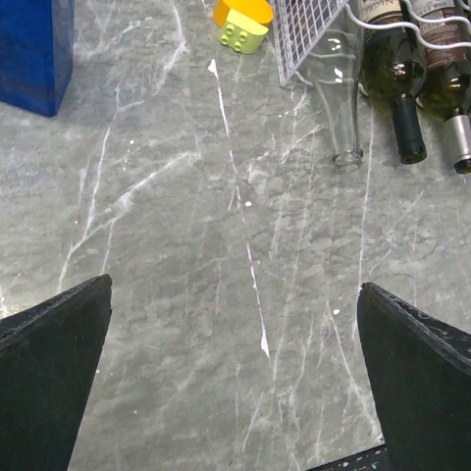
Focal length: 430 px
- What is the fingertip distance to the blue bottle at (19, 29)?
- The blue bottle at (19, 29) sits 0.262 m from the gripper's fingertips.
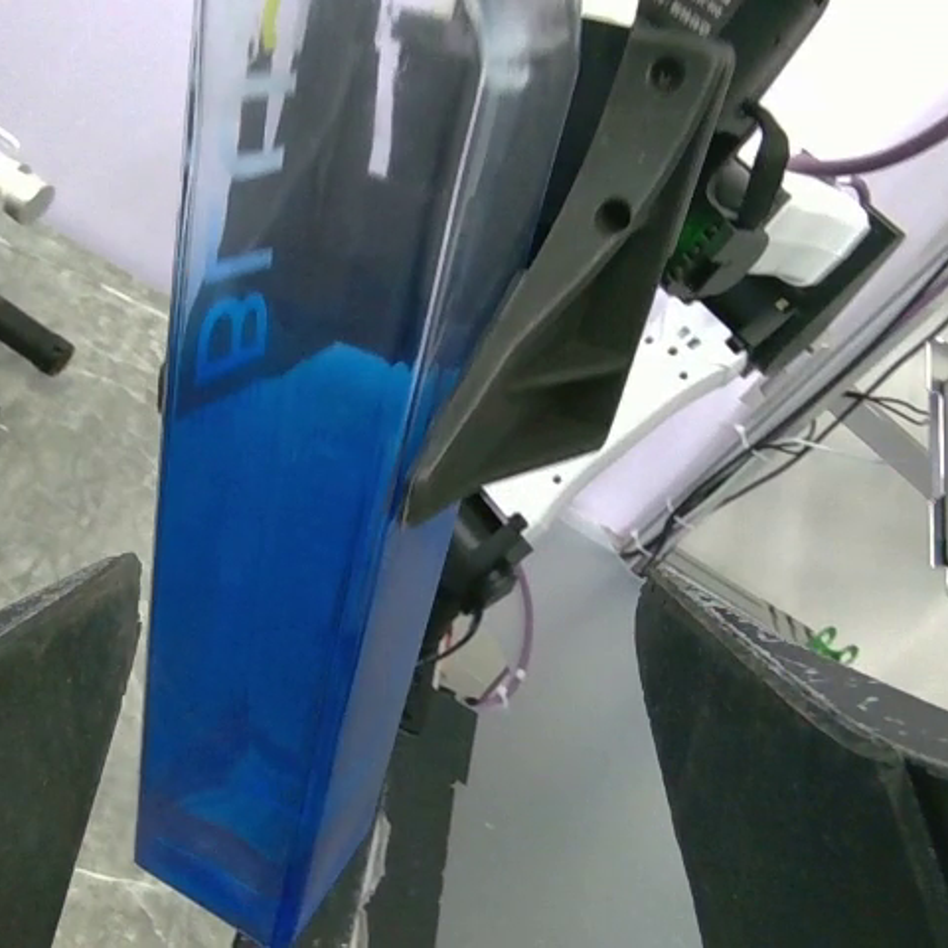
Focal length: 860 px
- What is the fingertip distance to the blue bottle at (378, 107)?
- The blue bottle at (378, 107) sits 0.081 m from the gripper's fingertips.
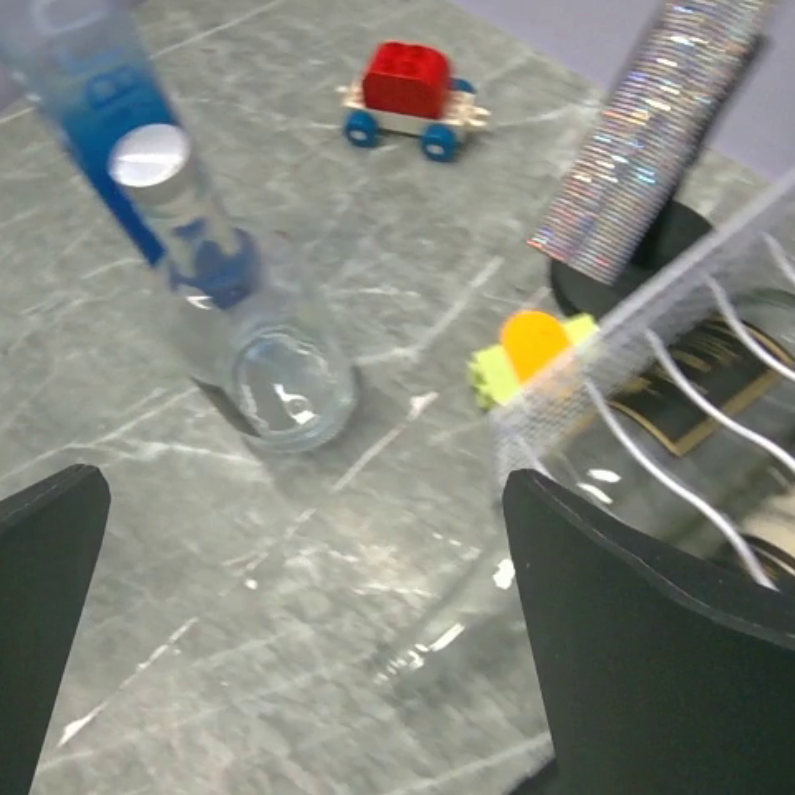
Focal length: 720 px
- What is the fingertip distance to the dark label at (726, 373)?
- The dark label at (726, 373) sits 0.293 m from the gripper's fingertips.
